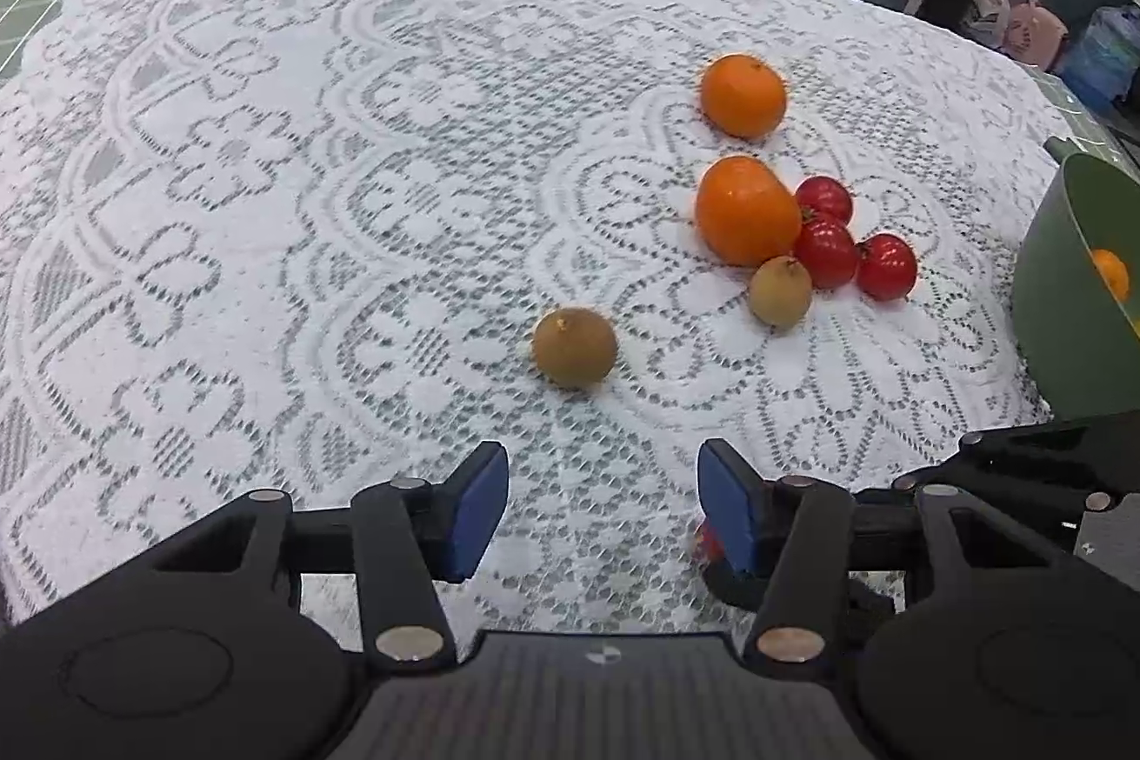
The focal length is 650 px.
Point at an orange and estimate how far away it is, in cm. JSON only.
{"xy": [746, 212], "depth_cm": 25.1}
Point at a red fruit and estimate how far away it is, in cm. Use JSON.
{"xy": [886, 275], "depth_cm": 27.4}
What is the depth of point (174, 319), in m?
0.197
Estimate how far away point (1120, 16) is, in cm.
161.2
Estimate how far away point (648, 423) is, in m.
0.222
